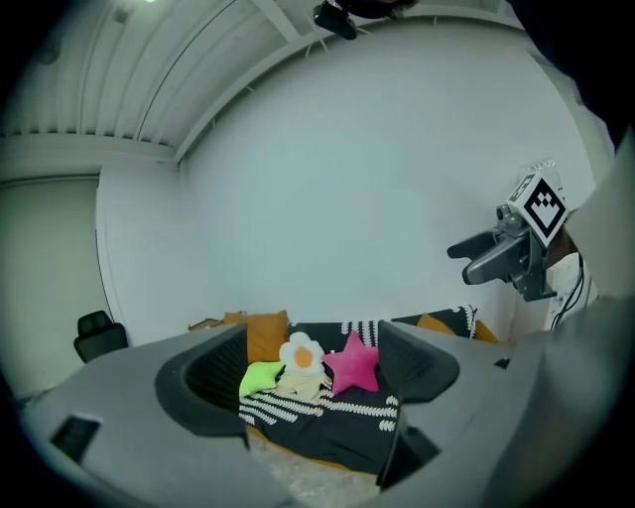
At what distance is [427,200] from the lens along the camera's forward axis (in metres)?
0.67

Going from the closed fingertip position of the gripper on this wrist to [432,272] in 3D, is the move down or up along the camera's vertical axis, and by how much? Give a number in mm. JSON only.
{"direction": "down", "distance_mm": 58}

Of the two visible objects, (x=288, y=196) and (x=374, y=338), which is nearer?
(x=374, y=338)

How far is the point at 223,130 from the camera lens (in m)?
1.19

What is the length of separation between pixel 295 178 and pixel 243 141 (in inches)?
28.74

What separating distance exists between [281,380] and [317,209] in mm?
1167

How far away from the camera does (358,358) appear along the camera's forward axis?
72.4 centimetres

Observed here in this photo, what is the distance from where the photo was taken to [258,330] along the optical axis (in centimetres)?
106.4

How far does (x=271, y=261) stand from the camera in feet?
3.87

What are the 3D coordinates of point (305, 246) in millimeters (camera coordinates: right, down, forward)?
(-78, -40, 1029)

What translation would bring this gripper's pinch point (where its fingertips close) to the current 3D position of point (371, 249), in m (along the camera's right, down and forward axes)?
(0.313, -0.070, 0.735)

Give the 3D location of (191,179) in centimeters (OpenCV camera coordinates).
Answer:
(-165.3, -97.7, 154.6)

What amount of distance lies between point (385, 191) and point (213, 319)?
2295mm

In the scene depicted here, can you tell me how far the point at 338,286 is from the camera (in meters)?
0.97

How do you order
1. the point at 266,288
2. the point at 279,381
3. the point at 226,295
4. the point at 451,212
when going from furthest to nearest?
the point at 226,295
the point at 266,288
the point at 279,381
the point at 451,212

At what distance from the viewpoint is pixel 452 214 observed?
0.62 m

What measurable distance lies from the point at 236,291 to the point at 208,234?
736 mm

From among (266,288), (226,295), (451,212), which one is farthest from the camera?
(226,295)

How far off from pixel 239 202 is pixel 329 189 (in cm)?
84.5

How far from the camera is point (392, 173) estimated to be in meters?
0.72

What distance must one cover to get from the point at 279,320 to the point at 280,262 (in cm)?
48.2

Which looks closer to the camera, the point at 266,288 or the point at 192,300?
the point at 266,288

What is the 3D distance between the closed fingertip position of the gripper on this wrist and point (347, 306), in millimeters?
930

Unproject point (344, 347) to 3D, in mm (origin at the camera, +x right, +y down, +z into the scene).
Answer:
(186, 624, 877)

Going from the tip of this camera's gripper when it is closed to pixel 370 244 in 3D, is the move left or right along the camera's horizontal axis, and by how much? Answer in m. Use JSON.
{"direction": "right", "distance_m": 0.307}

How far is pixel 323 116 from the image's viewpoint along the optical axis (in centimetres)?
80.9
